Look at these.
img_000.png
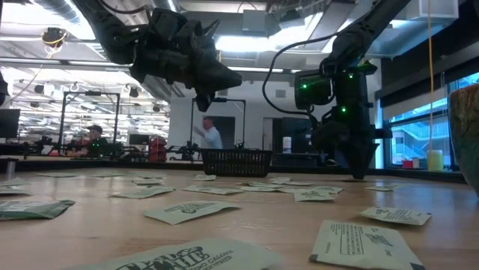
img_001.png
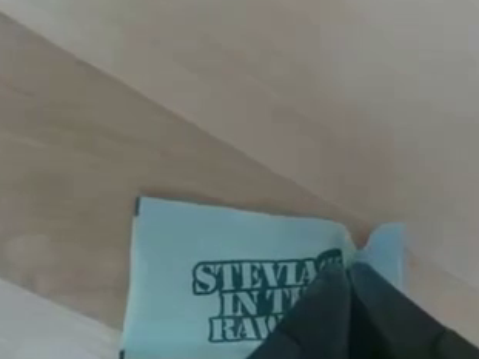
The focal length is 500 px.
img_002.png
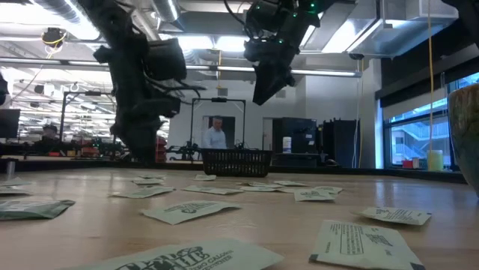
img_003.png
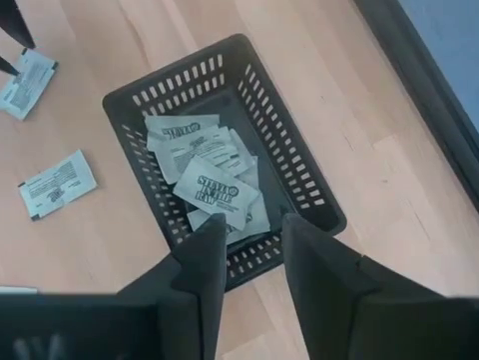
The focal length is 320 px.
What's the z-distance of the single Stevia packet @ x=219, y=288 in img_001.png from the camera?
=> 9.7 cm
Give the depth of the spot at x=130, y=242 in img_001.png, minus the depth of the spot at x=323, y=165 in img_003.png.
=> -18.4 cm
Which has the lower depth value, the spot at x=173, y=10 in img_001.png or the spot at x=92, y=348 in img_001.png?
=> the spot at x=173, y=10 in img_001.png
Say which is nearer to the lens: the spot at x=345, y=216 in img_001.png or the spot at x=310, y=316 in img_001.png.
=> the spot at x=310, y=316 in img_001.png
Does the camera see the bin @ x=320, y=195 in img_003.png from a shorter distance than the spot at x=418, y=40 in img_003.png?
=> yes
